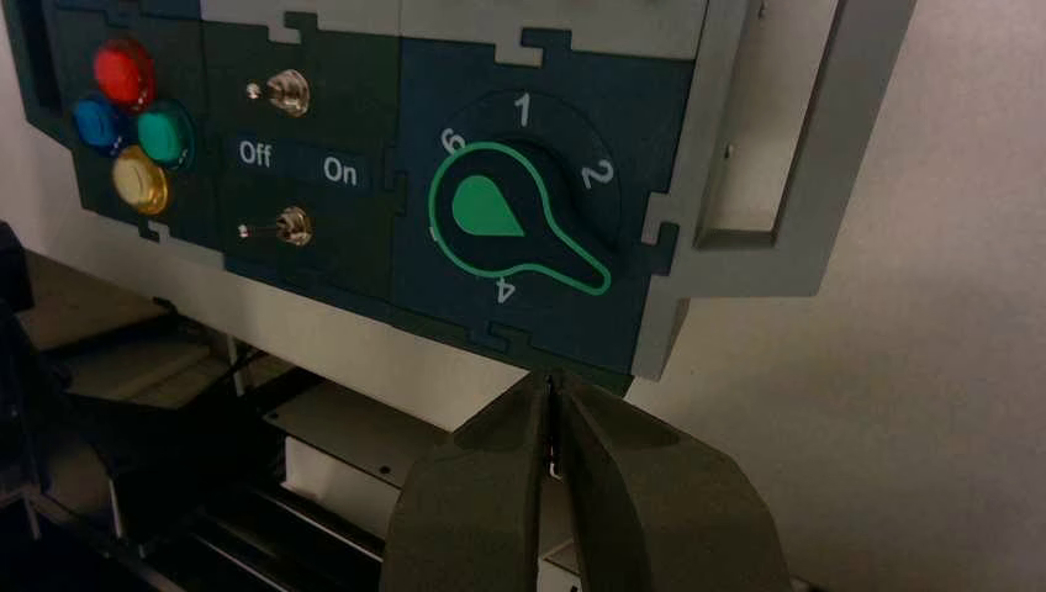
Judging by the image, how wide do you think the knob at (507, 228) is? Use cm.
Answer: 5.0cm
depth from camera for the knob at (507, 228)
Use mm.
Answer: 160mm
